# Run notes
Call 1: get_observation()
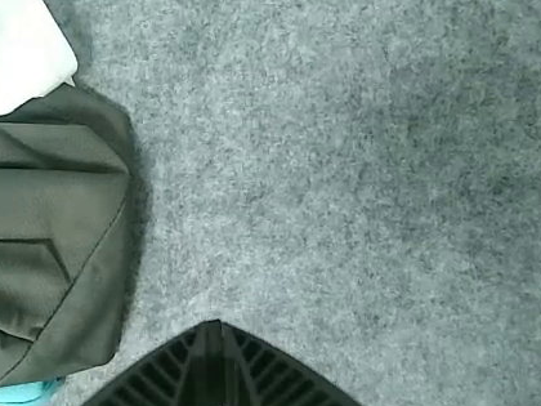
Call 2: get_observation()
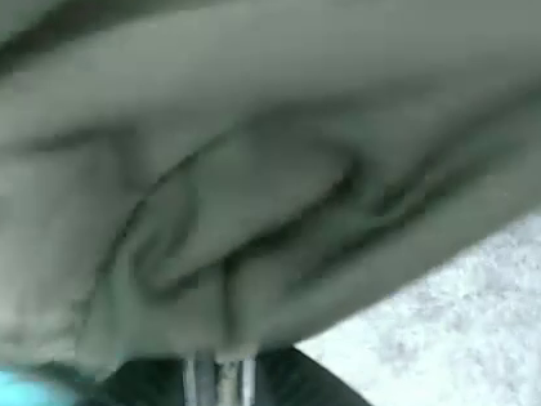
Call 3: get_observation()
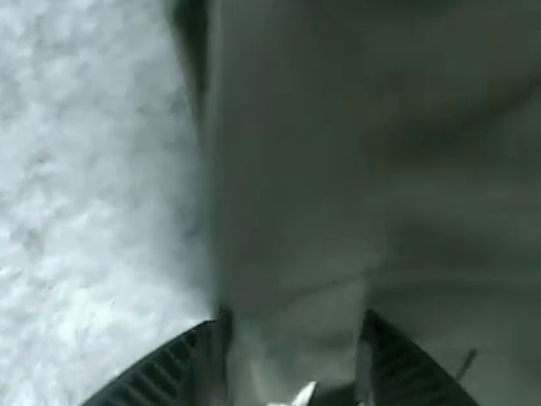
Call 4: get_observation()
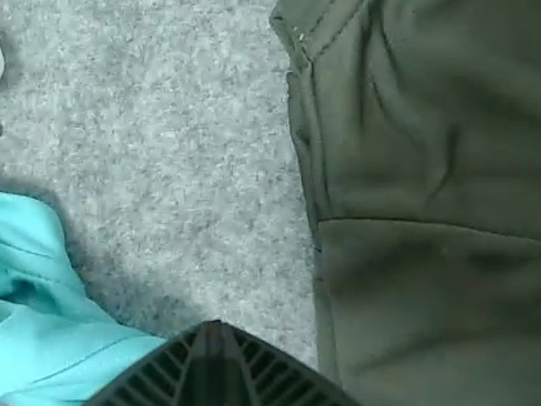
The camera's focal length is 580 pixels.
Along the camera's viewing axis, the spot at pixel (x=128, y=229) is 20.1 cm out.
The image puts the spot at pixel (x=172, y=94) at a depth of 20.1 cm.
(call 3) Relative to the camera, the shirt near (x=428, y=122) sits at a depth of 10.8 cm.
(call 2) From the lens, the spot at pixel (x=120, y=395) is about 11.9 cm away.
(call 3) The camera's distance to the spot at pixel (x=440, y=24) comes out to 10.3 cm.
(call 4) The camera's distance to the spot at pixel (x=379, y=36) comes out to 19.5 cm.
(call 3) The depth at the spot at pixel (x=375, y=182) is 11.0 cm.
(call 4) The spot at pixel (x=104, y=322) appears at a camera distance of 17.7 cm.
